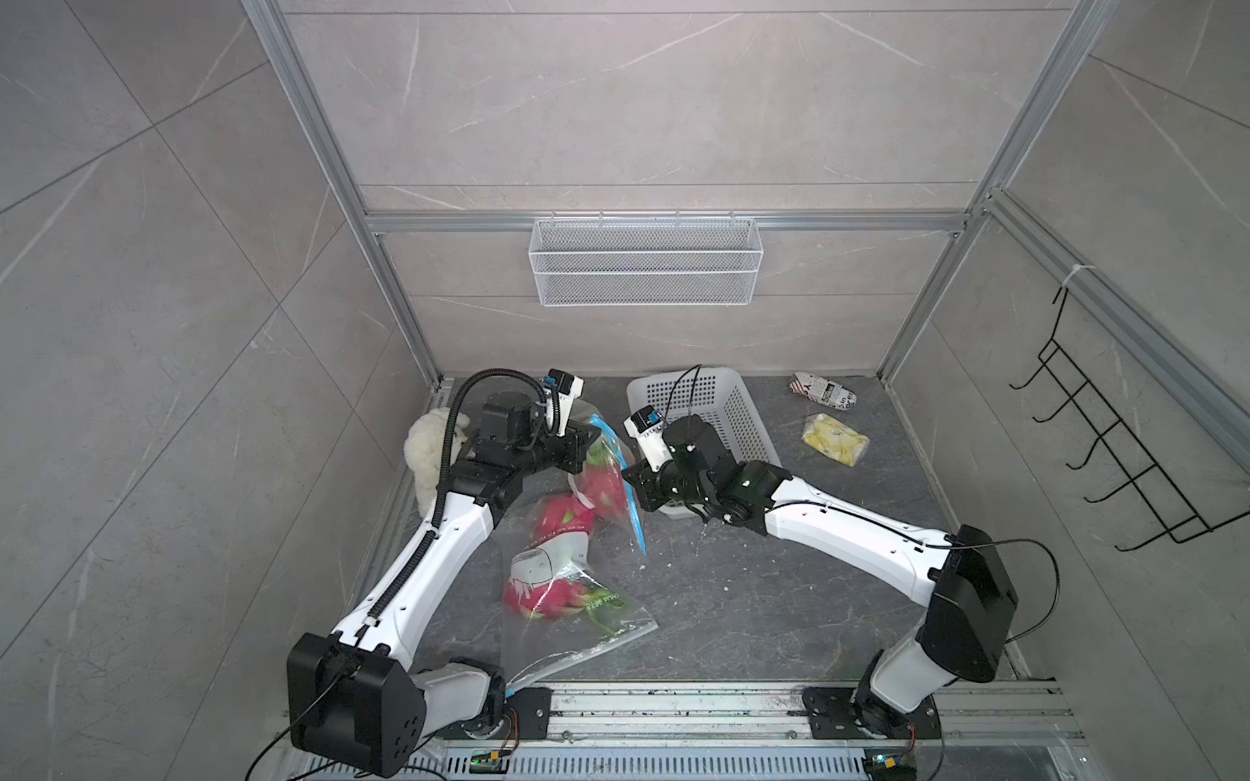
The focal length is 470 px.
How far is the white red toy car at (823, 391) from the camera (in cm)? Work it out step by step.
Opposite edges: (791, 378), (855, 404)
Physical size ≈ 15.9 cm
Apparent size = √((855 − 791)² + (404 − 378)²) = 69 px
Distance = focal length × physical size ÷ apparent size = 470 × 15.9 ÷ 69 = 108.3 cm
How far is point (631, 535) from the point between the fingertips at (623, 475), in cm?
10.3
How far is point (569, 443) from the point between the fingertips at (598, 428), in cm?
10.6
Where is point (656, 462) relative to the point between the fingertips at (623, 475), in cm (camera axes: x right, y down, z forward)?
5.1, -3.2, -9.8
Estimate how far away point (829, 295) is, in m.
1.08
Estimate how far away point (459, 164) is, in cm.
86.7
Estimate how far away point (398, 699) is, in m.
0.41
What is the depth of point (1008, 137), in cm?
82.8
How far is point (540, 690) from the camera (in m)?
0.77
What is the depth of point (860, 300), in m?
1.10
